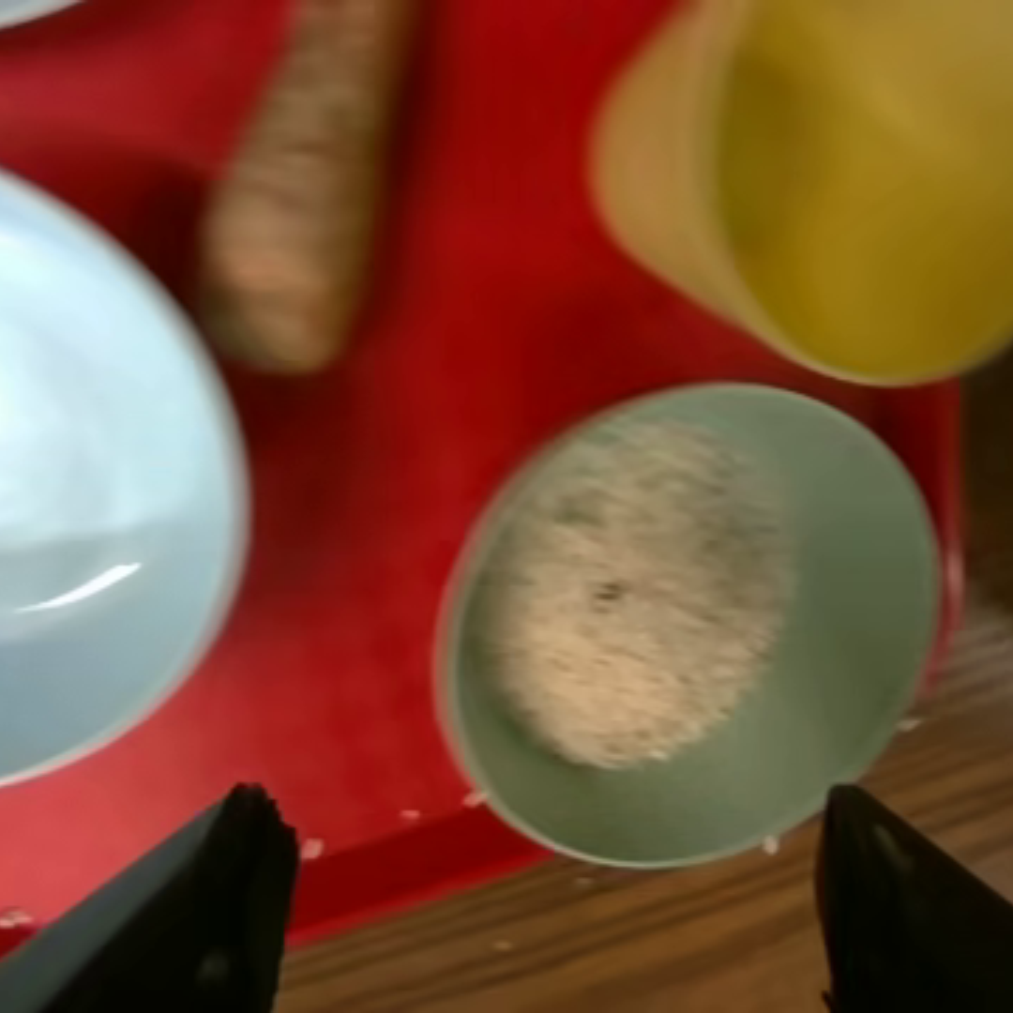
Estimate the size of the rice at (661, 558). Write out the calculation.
True size ≈ 9.1 cm
Edge pixels: (543, 741), (733, 448)
Size in the image = √((733 − 543)² + (741 − 448)²) = 349 px
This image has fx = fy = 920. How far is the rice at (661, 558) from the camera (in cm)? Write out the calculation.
Depth = focal length × true size / size in the image = 920 × 9.1 / 349 = 24.0 cm
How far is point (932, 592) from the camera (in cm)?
21.8
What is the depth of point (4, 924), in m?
0.233
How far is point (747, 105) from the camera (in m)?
0.204
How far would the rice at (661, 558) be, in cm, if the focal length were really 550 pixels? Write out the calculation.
Depth = focal length × true size / size in the image = 550 × 9.1 / 349 = 14.3 cm
